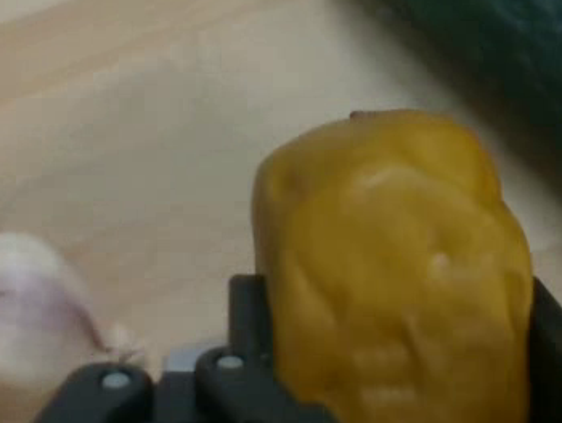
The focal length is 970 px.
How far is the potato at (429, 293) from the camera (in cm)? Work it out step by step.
Real size ≈ 4.1 cm
Edge pixels: (269, 297), (532, 291)
Apparent size = √((532 - 269)² + (297 - 291)²) = 263 px
Depth = focal length × real size / apparent size = 970 × 4.1 / 263 = 15.1 cm
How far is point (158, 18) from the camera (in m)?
0.30
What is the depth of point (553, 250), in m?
0.29
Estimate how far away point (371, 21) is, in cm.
30.2
